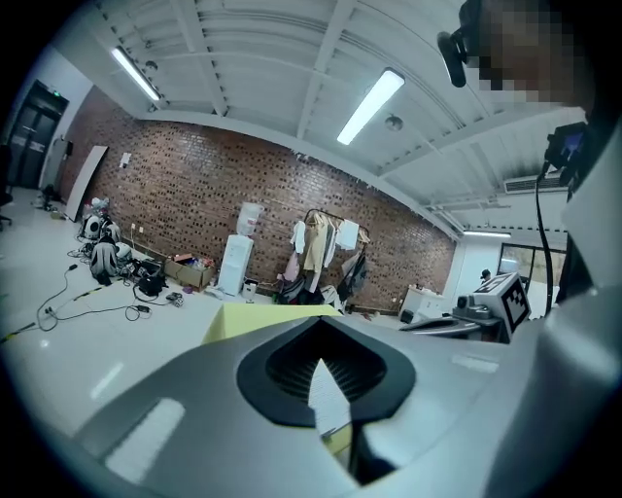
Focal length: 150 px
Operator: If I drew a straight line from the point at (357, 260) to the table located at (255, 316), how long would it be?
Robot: 195.0 centimeters.
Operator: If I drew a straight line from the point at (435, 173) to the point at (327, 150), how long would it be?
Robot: 198.3 centimeters.
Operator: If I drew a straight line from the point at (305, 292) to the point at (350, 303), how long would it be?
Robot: 120.5 centimeters.
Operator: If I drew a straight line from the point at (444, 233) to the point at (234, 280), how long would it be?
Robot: 502.5 centimeters.
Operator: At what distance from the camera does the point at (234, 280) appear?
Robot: 186.8 centimeters.
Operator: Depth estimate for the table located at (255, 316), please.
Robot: 54.1 centimeters.
